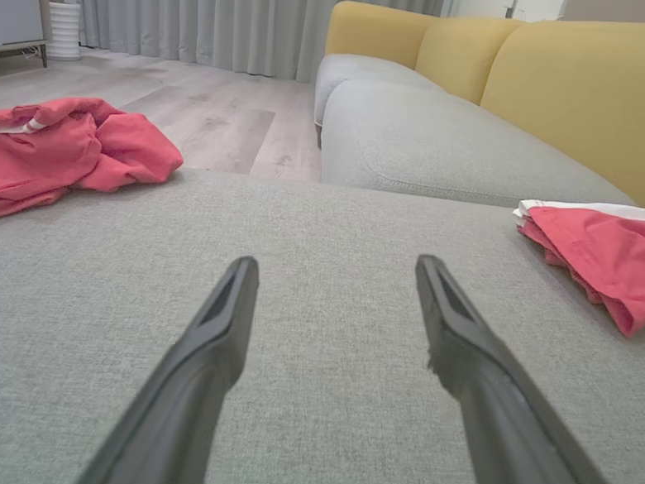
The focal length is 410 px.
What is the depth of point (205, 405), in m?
0.07
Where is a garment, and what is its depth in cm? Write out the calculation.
Pixel: (31, 150)
Edges: (22, 106), (42, 205)
Size in pixels = √((42 − 22)² + (205 − 106)²) = 101 px
Physical size ≈ 7.8 cm
Depth = focal length × physical size ÷ size in pixels = 410 × 7.8 ÷ 101 = 31.7 cm
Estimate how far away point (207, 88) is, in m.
2.67
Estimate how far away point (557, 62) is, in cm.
116.4
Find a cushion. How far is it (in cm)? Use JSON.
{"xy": [417, 142], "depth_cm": 77.1}
